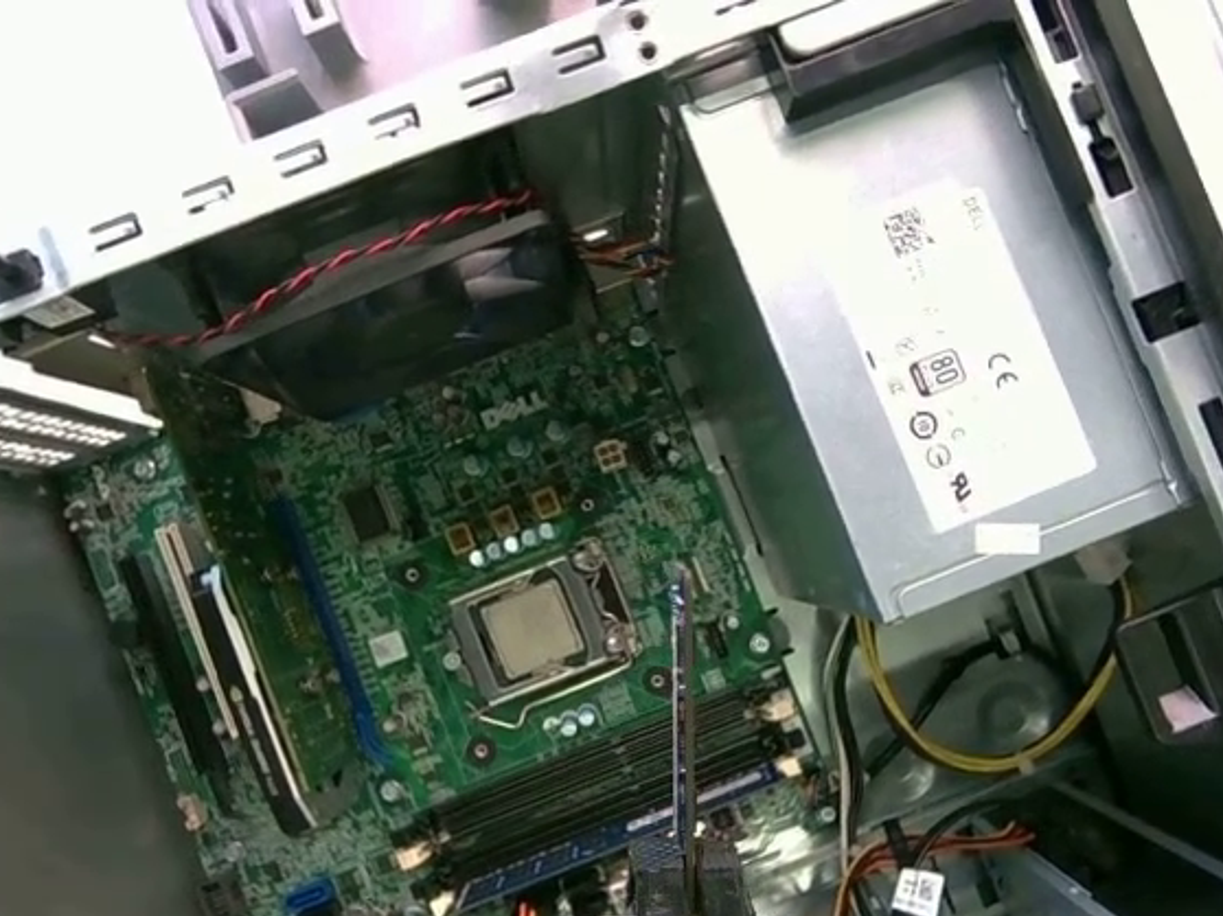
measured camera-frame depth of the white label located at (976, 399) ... 206mm
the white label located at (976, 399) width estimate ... 42mm
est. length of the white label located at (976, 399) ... 77mm
